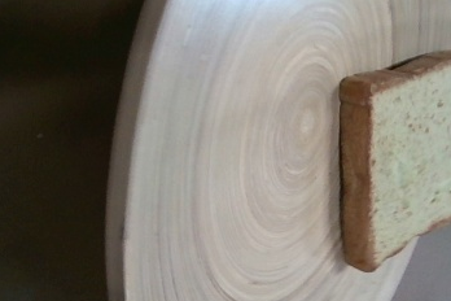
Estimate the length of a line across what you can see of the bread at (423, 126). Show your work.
Actual span ≈ 10.0 cm
Edge pixels: (423, 56), (423, 232)
Span in the image = 232 − 56 = 176 px
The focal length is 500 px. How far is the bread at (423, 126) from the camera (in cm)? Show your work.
Depth = focal length × actual span ÷ span in the image = 500 × 10.0 ÷ 176 = 28.4 cm
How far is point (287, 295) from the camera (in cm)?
25.4
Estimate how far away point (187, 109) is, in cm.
18.5
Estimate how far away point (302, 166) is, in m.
0.247
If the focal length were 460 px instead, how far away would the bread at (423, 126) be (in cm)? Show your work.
Depth = focal length × actual span ÷ span in the image = 460 × 10.0 ÷ 176 = 26.1 cm
